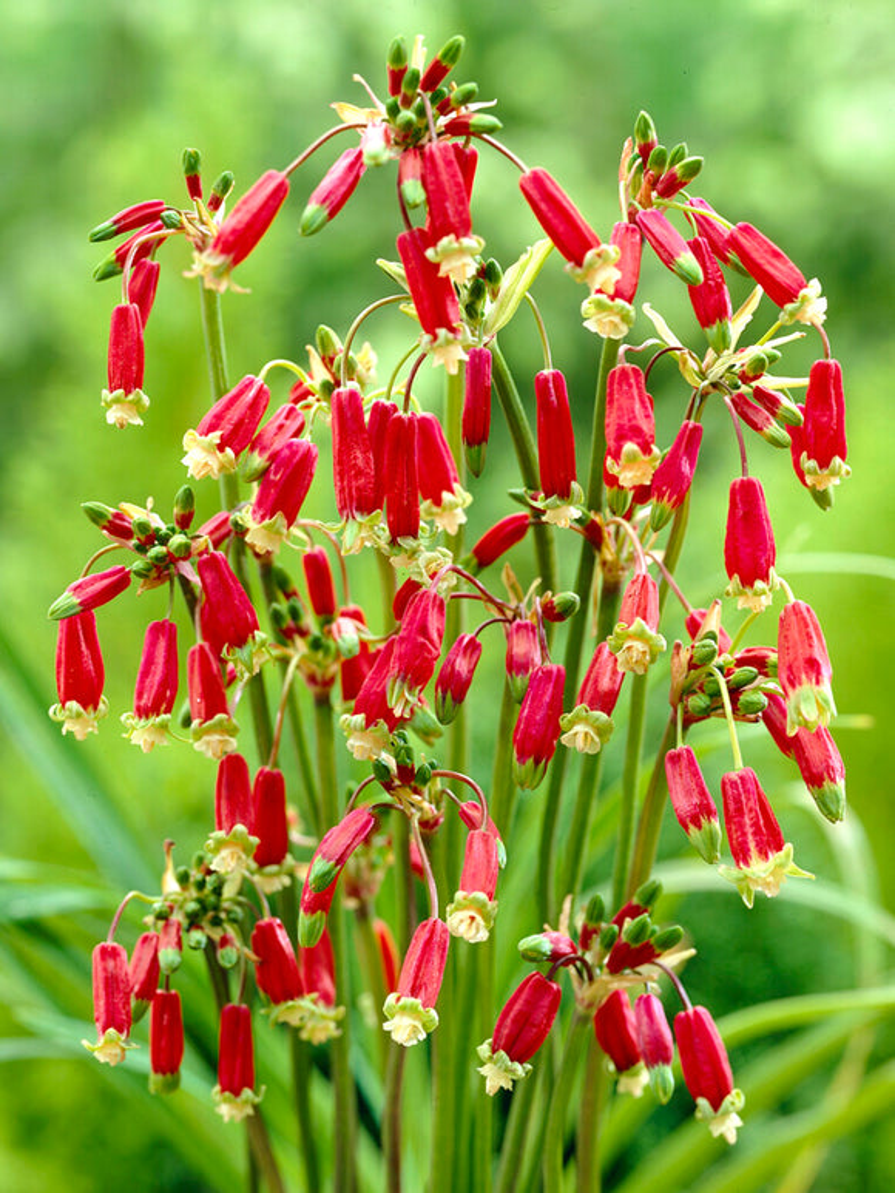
The maximum extent of the crimson flower bud at (x=556, y=446) is roughly 3.4 centimeters.
Width-wise, the crimson flower bud at (x=556, y=446) comes in at 0.8 centimeters.
For the slender green stalk at (x=525, y=459), the width is 0.4 centimeters.
Edge to edge, the dichelostemma flower at (x=709, y=1073) spans 1.1 centimeters.
The longest measurement of the dichelostemma flower at (x=709, y=1073) is around 3.2 centimeters.
From the lens, the slender green stalk at (x=525, y=459) is about 44.9 centimeters away.
